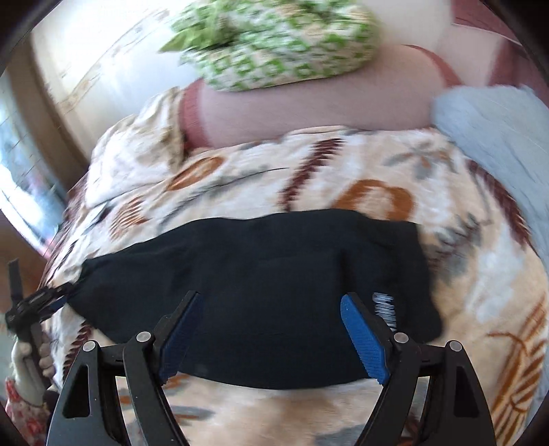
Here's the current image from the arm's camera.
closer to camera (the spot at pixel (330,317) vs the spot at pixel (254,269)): the spot at pixel (330,317)
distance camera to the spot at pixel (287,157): 38 cm
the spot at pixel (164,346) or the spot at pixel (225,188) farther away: the spot at pixel (225,188)
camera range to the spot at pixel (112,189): 46 cm
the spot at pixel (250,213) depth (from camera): 30 cm
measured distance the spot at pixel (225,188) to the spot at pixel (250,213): 9 cm
